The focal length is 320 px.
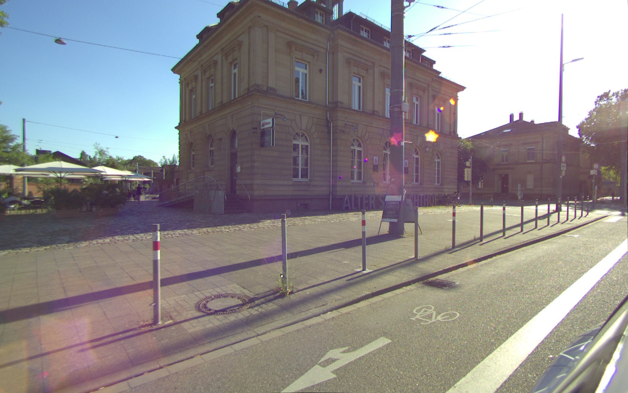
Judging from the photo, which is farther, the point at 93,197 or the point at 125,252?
the point at 93,197

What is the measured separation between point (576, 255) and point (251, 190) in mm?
12788

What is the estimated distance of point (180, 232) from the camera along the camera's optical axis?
1012cm

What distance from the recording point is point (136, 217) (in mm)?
14717

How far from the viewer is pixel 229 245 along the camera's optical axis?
322 inches

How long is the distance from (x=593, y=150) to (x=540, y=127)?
12.0 meters

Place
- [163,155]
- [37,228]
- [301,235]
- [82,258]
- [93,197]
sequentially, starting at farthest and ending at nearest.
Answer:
[163,155] → [93,197] → [37,228] → [301,235] → [82,258]

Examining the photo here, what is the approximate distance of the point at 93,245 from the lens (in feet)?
25.8

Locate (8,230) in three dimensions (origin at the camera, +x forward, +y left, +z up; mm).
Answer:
(11181, 10389, -1251)

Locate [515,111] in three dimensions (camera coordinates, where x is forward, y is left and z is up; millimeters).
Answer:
(54550, -34624, 13055)

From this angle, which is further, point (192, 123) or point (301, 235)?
point (192, 123)

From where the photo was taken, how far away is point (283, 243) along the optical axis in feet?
27.9

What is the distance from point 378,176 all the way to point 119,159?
43526 millimetres

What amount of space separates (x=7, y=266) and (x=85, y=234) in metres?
3.86

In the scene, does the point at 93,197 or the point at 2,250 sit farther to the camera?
the point at 93,197

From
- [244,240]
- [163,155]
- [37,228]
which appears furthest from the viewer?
[163,155]

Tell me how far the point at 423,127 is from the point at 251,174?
577 inches

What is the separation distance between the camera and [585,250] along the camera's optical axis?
848 centimetres

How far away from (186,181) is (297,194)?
34.6 ft

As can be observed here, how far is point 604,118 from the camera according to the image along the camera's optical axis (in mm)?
49962

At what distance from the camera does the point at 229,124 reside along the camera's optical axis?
18.4 metres

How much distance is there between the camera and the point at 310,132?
18.5 meters

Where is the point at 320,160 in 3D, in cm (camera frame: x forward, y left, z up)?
(1888, -59, 178)
